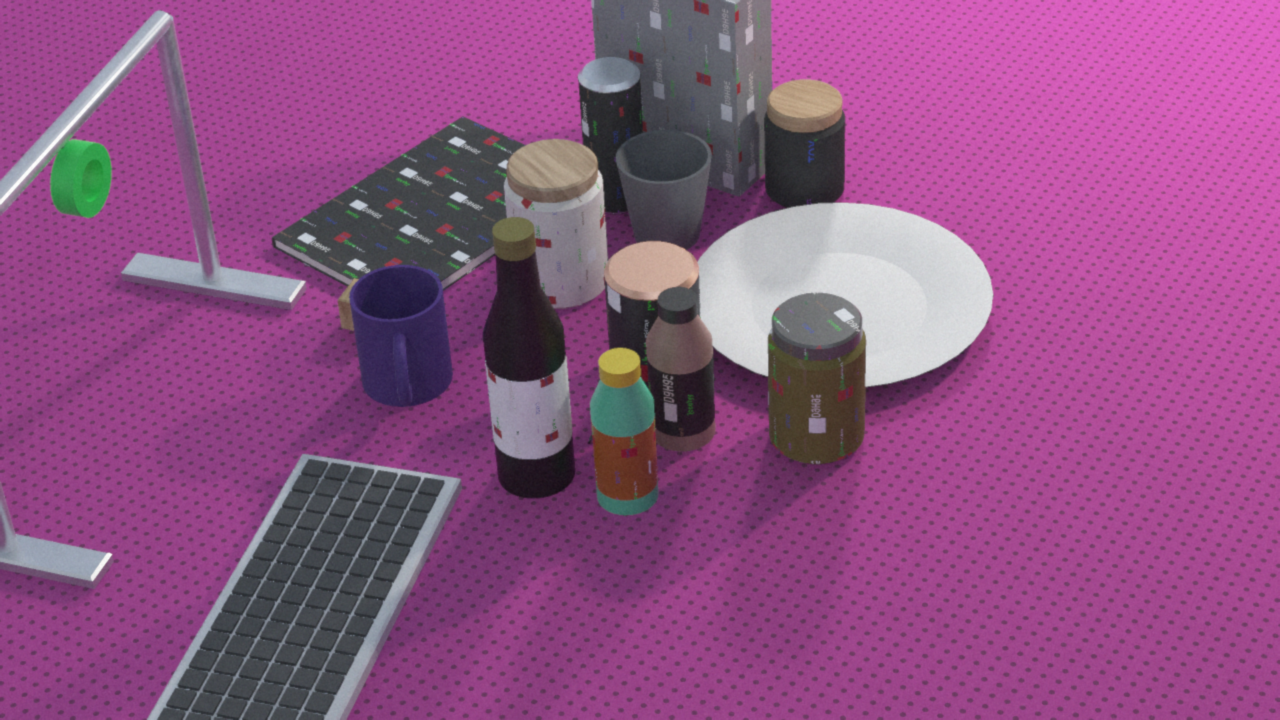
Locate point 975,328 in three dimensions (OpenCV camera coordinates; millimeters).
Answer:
(270, -25, 1952)

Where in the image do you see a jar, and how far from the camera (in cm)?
[561,216], 195.9 cm

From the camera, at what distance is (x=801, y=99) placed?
2079mm

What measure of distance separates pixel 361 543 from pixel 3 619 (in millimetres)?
265

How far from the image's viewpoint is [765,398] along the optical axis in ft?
6.308

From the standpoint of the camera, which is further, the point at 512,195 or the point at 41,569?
the point at 512,195

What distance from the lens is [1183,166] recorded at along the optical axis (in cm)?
214.6

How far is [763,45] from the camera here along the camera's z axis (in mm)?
2082

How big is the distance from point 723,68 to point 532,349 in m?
0.419

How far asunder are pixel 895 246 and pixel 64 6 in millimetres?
930

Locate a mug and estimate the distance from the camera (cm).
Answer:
(401,335), 188.5 cm

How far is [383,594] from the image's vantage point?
174.4 centimetres

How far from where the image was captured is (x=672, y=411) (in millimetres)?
1853

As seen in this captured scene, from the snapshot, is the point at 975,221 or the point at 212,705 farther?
the point at 975,221

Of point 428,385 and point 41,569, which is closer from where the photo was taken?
point 41,569

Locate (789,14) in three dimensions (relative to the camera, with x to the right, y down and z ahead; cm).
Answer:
(14.7, -33.9, 237.8)

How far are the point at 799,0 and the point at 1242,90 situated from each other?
44.3cm

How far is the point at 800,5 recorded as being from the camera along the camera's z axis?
7.842 feet

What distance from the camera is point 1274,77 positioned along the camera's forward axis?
225.1 centimetres
